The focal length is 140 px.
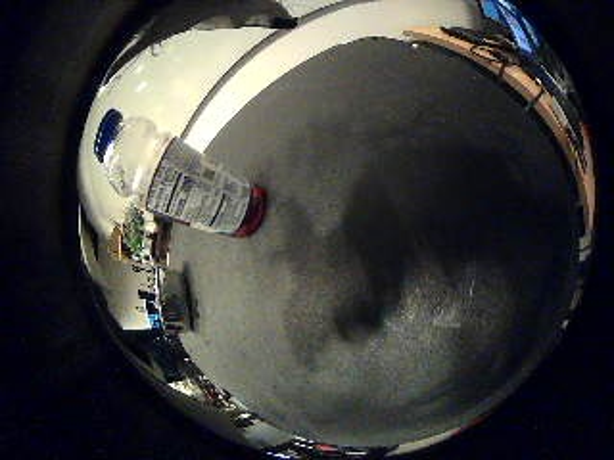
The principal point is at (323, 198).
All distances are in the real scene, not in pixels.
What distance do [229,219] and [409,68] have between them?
0.30 meters

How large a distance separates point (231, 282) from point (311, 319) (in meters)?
0.12

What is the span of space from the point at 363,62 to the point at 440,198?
11.47 inches

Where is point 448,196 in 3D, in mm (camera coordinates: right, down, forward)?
(79, 4, 86)

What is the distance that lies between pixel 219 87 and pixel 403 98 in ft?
2.19

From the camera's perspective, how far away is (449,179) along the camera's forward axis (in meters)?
0.09

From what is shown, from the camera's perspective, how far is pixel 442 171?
0.09 metres

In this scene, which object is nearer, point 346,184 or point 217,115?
point 346,184

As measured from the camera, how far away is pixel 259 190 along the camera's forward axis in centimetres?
16.1

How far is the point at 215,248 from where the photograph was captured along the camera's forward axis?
179 mm

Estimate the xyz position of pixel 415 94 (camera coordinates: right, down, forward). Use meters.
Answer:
(0.093, -0.113, 0.135)

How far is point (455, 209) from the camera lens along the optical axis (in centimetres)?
8.0

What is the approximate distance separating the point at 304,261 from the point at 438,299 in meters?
0.10

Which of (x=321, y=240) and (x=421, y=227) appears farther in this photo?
(x=321, y=240)

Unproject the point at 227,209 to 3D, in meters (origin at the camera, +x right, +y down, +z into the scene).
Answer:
(-0.094, 0.016, 0.107)

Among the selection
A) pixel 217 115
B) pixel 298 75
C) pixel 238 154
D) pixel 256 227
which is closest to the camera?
pixel 256 227

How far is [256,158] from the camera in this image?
0.22 meters

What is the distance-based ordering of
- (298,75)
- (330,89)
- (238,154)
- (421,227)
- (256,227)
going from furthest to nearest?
(298,75)
(238,154)
(330,89)
(256,227)
(421,227)

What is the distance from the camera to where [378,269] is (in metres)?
0.09

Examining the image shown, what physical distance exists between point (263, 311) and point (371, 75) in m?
0.34

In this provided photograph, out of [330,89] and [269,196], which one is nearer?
[269,196]

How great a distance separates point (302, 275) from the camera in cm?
10.8

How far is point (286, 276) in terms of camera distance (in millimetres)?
113
